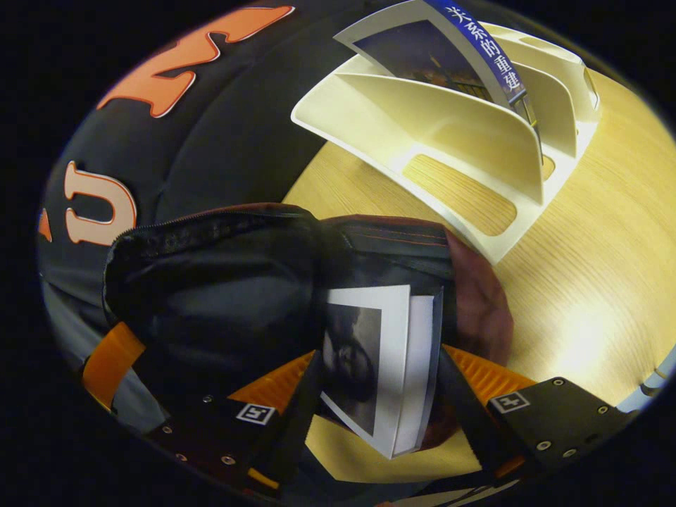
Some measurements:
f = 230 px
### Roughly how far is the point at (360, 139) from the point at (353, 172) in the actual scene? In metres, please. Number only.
0.138

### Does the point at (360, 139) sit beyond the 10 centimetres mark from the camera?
yes

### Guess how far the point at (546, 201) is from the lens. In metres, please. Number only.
0.156

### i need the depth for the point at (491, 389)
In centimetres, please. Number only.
6.4

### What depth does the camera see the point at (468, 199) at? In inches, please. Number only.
8.9

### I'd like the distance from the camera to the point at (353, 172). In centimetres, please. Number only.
38.4

